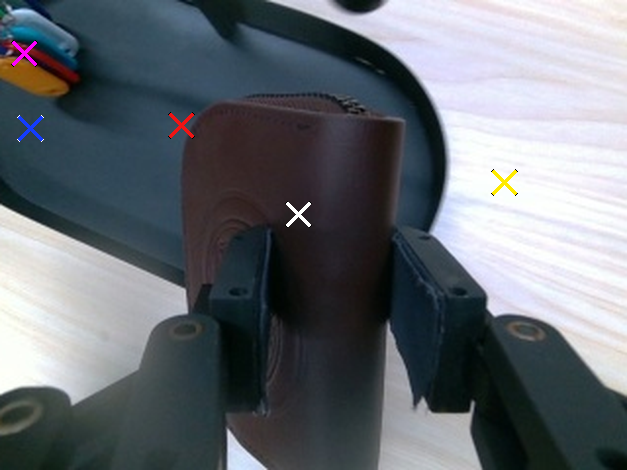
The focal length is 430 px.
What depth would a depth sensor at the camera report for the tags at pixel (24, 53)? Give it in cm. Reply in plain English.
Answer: The photo places the tags at pixel (24, 53) at a depth of 21.1 centimeters.
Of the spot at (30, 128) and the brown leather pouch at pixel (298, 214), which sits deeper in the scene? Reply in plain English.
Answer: Between the spot at (30, 128) and the brown leather pouch at pixel (298, 214), the object deeper in the scene is the spot at (30, 128).
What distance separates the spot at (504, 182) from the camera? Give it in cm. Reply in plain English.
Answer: In this image, the depth of the spot at (504, 182) is roughly 23.5 centimeters.
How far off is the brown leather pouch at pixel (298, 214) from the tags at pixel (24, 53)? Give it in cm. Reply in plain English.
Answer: As the crow flies, the tags at pixel (24, 53) to the brown leather pouch at pixel (298, 214) is 20.5 centimeters.
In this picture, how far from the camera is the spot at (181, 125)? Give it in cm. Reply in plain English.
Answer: The spot at (181, 125) sits 24.8 centimeters from the camera.
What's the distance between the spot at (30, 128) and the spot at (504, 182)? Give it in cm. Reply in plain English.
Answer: The spot at (30, 128) and the spot at (504, 182) are 28.5 centimeters apart.
